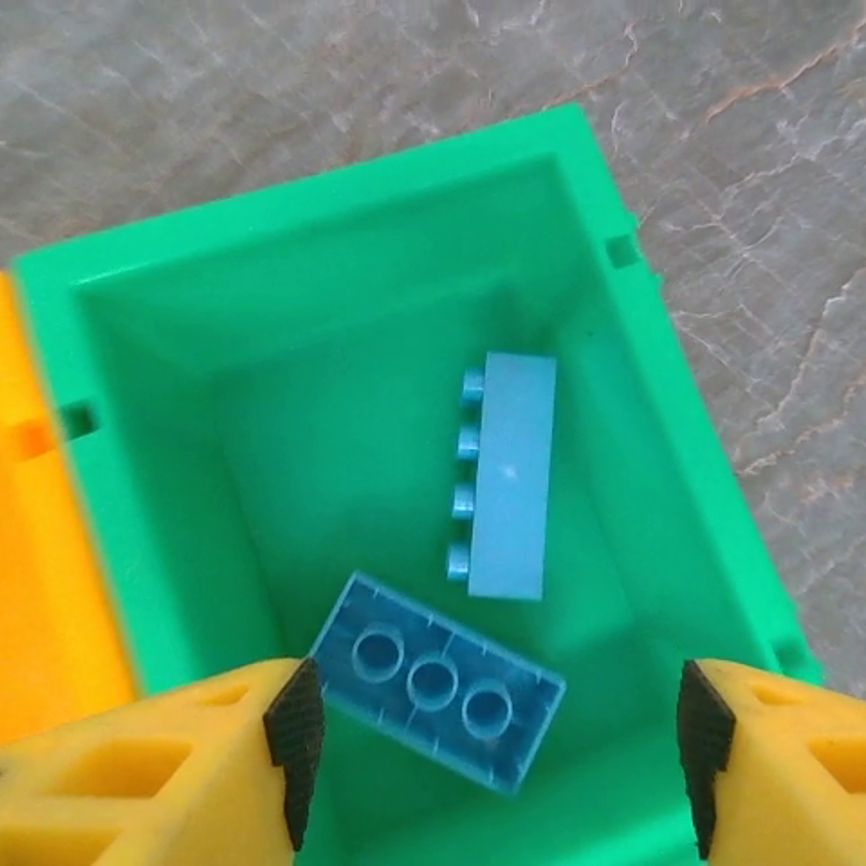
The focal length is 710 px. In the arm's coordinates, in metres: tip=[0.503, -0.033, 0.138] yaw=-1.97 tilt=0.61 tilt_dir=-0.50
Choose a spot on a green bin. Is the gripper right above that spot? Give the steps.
Green bin: at (148, 524)
Spot straight below the gripper: (471, 608)
Error right in the image ≈ -0.063 m
Error up in the image ≈ 0.023 m
Image right, in the arm's axes = (cos(yaw), sin(yaw)) = (cos(-1.97), sin(-1.97)) = (-0.389, -0.921)
Image up, in the arm's axes = (-sin(yaw), cos(yaw)) = (0.921, -0.389)
Move = error right × image right + error up × image up = -0.063 × (-0.389, -0.921) + 0.023 × (0.921, -0.389) = (0.046, 0.049) m
New position = tip + move = (0.503, -0.033) + (0.046, 0.049) = (0.549, 0.016) m
Length of the move = √(0.046² + 0.049²) = 0.067 m
Lined up (within 0.02 m)? 0.067 ≥ 0.02, so no
